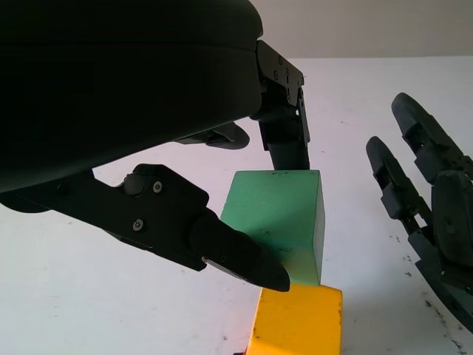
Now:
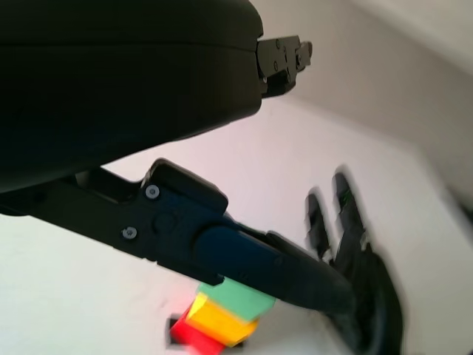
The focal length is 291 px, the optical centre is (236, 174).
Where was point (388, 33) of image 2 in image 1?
out of view
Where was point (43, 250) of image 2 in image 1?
[78, 308]
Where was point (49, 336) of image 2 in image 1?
out of view
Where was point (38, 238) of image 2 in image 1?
[71, 296]
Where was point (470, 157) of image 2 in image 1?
out of view
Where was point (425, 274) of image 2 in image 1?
out of view
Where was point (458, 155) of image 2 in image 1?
out of view
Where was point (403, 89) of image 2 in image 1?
out of view
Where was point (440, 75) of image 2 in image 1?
out of view
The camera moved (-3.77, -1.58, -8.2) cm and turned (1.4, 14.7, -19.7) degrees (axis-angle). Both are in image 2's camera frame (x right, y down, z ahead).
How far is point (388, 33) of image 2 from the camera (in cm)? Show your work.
Match in image 1: out of view, so can't triangulate
Estimated depth ≈ 66.1 cm
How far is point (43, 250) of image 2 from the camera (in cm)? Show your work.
Match in image 1: (78, 308)
Lens distortion: small
Without the rotation = (78, 308) rotated by (-1.4, -14.7, 19.7) degrees = (-89, 258)
Disparity in x = -89 - 43 = -132 px
Pixels from centre = -89 - 236 = -325 px
Depth = (focal length * move right - pixels from centre * move ahead) / disparity = (291 * (-3.77) - (-325) * (-8.2)) / (-132) = (-1097.07 - 2665) / (-132) = -3762.07 / (-132) = 28.5 cm
